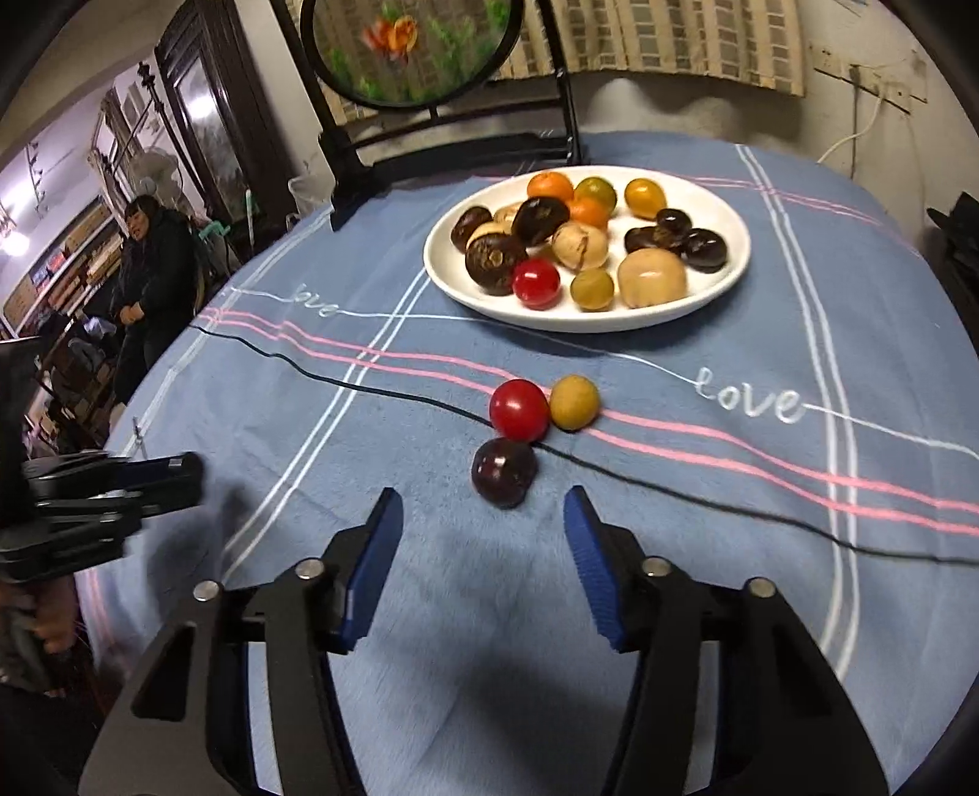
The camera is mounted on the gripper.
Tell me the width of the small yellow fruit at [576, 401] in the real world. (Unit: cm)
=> 2.5 cm
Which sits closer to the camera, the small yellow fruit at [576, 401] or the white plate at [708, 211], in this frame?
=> the small yellow fruit
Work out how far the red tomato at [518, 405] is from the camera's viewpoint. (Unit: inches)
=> 7.1 in
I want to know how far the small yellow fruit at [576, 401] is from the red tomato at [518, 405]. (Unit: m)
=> 0.028 m
